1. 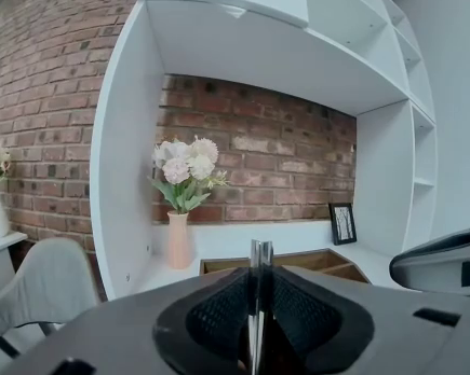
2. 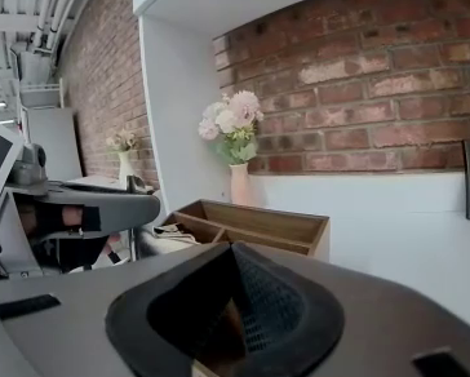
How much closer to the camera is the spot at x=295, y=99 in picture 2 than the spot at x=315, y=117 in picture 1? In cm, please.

9.3

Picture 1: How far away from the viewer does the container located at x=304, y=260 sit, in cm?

21.4

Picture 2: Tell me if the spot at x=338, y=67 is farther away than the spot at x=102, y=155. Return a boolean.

false

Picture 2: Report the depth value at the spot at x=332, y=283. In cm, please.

7.3

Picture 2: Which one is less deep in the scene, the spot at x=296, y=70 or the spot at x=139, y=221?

spot at x=139, y=221

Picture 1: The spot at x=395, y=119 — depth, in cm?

35.2

